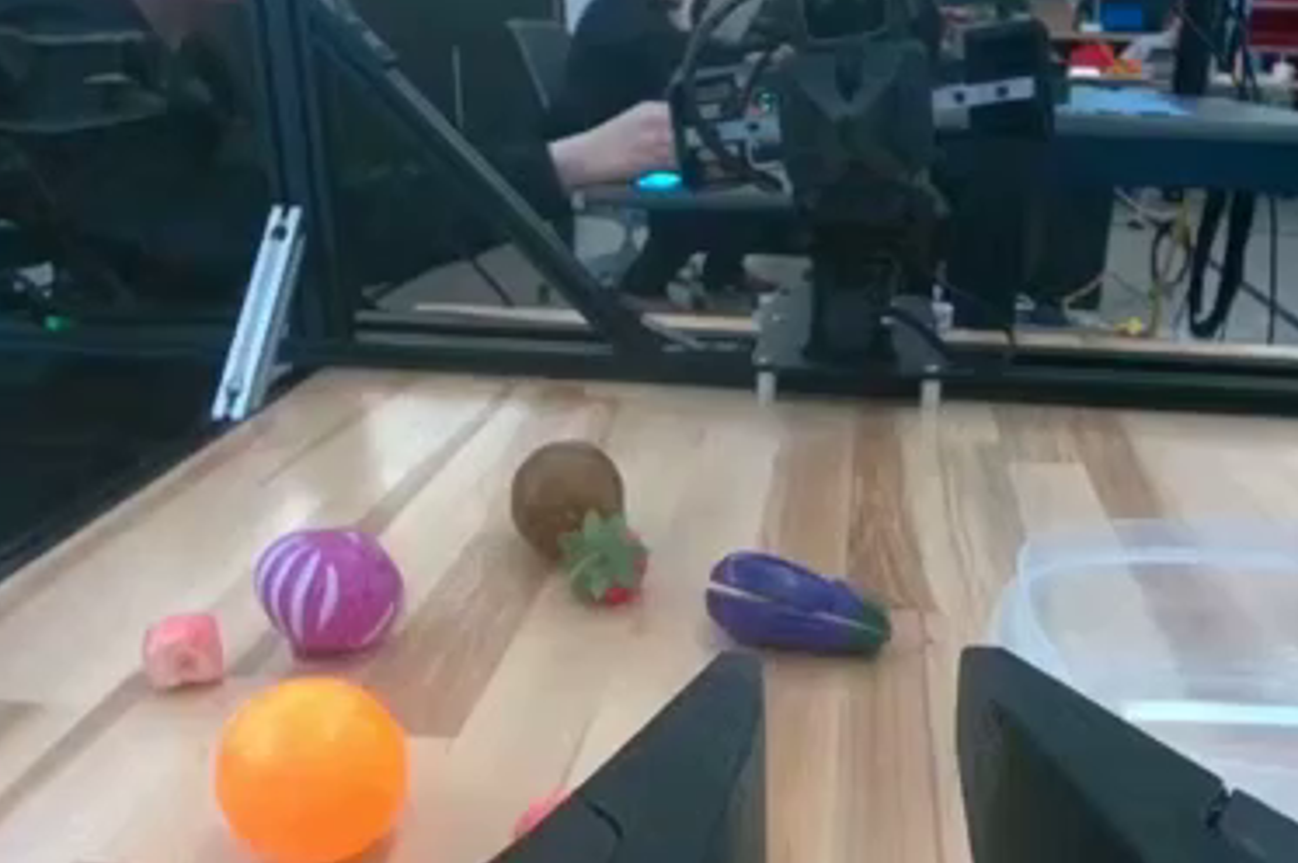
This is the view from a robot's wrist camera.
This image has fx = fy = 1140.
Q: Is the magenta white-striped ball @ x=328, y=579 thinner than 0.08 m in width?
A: Yes.
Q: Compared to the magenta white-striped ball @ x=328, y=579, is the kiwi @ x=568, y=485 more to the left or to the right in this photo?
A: Right.
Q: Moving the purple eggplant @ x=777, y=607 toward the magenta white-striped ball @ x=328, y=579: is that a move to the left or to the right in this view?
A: Left.
